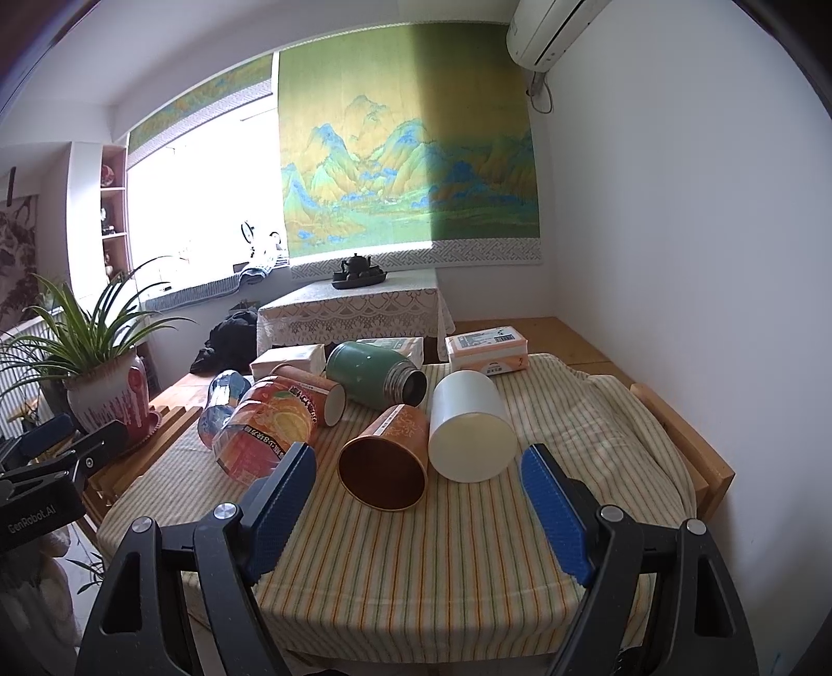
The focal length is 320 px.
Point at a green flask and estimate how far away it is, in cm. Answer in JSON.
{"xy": [377, 377], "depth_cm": 36.5}
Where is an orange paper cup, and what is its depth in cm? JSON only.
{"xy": [387, 457], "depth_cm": 25.7}
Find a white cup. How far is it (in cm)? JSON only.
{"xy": [470, 434], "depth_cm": 25.3}
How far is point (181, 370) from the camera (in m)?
2.090
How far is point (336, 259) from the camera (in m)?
1.745
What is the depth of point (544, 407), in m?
0.361
